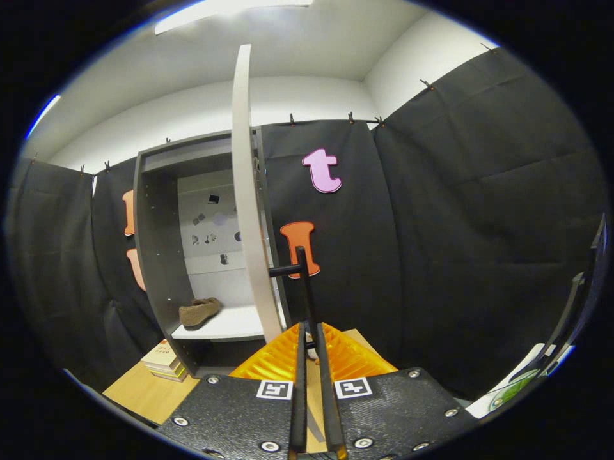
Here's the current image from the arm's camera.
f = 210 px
> How far does the camera sit from the shoe cabinet at (159, 255)?
It's about 50.0 centimetres away.
> Of the spot at (369, 356) and the spot at (228, 181), which sits deeper in the scene?
The spot at (228, 181) lies farther out.
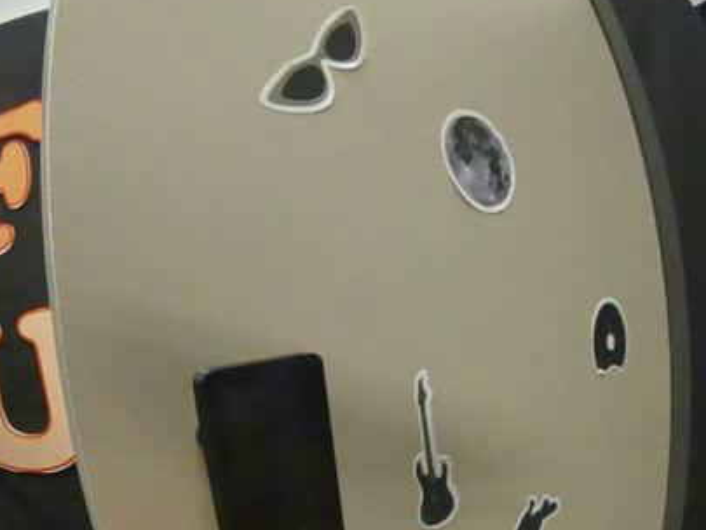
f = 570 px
> How far does the camera sit from the spot at (665, 100)?
It's about 88.8 centimetres away.
> Of the spot at (61, 504) and the spot at (682, 119), which sits deeper in the scene?
The spot at (682, 119) lies farther out.
